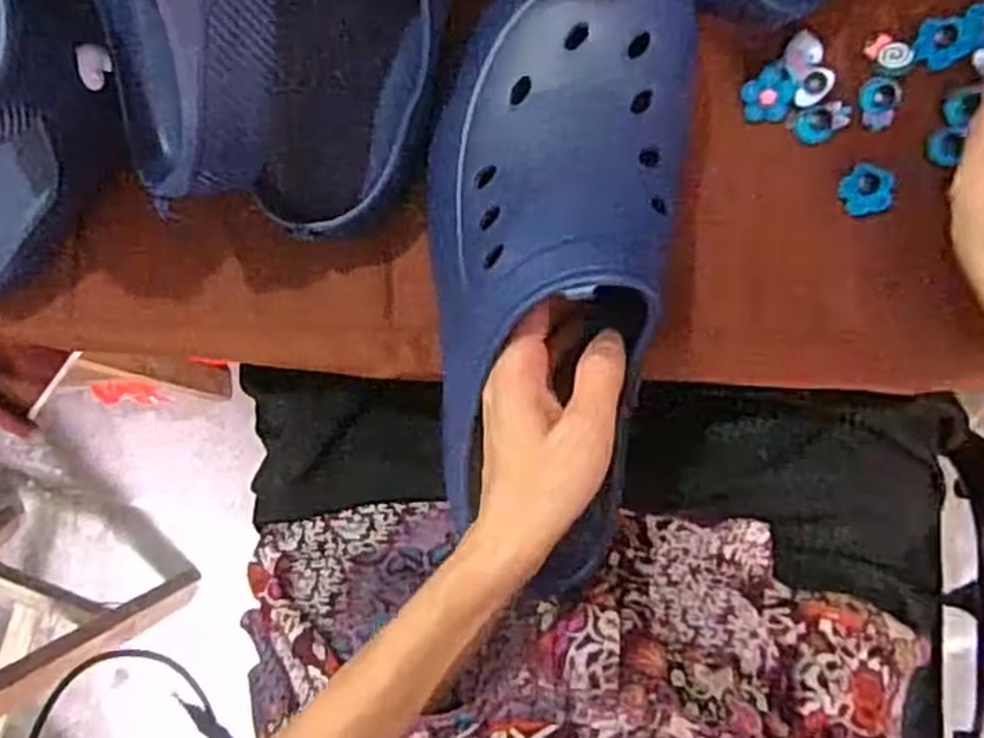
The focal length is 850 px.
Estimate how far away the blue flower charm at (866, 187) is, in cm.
43.2
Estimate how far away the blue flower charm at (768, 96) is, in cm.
43.5
